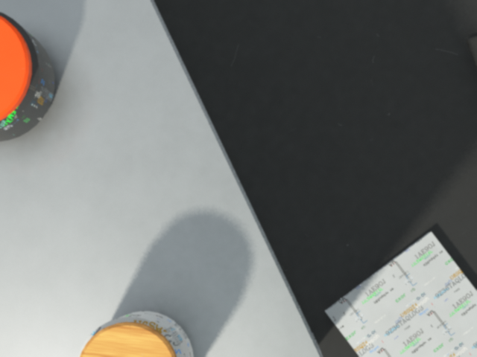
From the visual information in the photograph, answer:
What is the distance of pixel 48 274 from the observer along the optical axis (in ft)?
3.455

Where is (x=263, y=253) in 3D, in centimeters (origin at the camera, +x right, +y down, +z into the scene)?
(1.8, 5.5, 104.9)

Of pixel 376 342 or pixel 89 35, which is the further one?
pixel 376 342

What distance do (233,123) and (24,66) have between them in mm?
592

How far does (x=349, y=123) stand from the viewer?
153.6cm

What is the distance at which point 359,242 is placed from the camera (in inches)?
60.17

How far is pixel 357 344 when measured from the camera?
150.0 cm

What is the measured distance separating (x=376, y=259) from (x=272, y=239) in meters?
0.114

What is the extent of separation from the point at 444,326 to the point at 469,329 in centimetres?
2.6

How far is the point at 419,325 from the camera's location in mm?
1499

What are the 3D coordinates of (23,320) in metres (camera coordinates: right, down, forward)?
(-0.159, 0.105, 1.052)

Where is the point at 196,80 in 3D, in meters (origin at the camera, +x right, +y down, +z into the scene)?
(-0.046, -0.106, 1.543)

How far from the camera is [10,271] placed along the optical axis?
1.054m

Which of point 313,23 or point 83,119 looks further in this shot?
point 313,23

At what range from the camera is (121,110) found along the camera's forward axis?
1058 mm

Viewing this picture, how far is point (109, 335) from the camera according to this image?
92.5 centimetres

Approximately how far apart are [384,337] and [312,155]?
209 millimetres

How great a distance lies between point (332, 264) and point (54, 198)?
534mm

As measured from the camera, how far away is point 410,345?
149.9 centimetres

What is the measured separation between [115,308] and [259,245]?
0.116m
